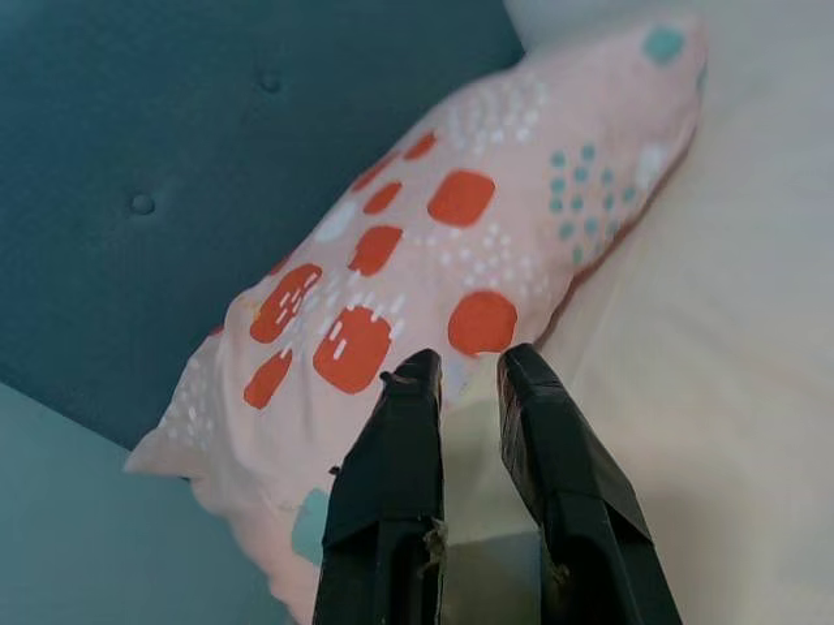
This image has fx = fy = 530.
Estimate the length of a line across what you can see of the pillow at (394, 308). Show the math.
Actual size ≈ 57.5 cm
Opposite edges: (226, 518), (616, 34)
Size in pixels = √((616 - 226)² + (518 - 34)²) = 622 px
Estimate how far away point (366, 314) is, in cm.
43.4
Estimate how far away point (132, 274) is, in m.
0.585
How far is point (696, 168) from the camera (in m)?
0.504
